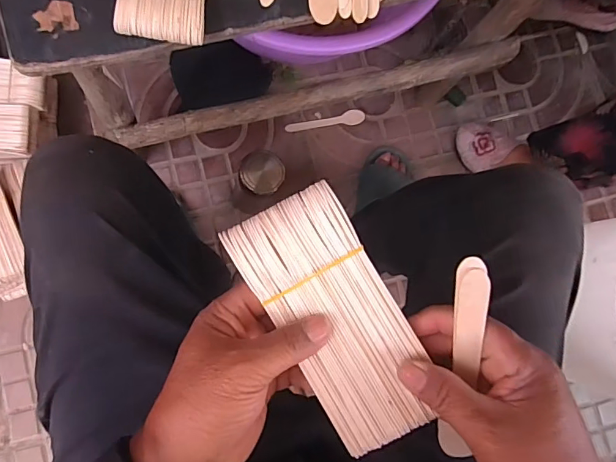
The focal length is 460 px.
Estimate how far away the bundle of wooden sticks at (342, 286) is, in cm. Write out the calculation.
Opposite edges: (272, 205), (405, 436)
Real size ≈ 16.1 cm
Apparent size = √((405 - 272)² + (436 - 205)²) = 267 px
Depth = focal length × real size / apparent size = 460 × 16.1 / 267 = 27.7 cm
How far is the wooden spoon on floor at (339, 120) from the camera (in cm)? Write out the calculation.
Opposite edges: (284, 129), (365, 115)
Real size ≈ 15.8 cm
Apparent size = √((365 - 284)² + (129 - 115)²) = 82 px
Depth = focal length × real size / apparent size = 460 × 15.8 / 82 = 88.6 cm
